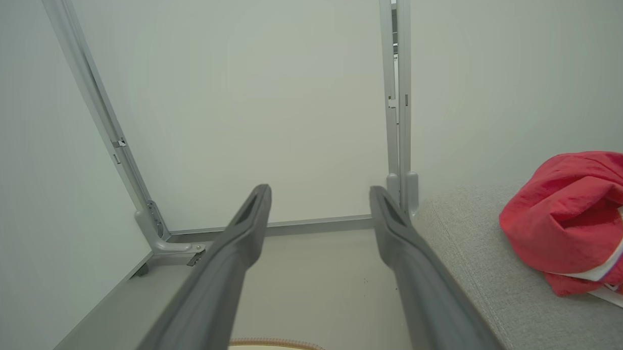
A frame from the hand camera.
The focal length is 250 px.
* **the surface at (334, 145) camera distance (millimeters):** 852
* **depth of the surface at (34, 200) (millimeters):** 590
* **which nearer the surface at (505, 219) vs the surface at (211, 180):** surface at (505, 219)
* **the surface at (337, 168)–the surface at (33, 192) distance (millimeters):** 852
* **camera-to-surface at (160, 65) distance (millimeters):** 791
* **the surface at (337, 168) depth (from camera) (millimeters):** 885
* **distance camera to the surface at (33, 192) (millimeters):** 590
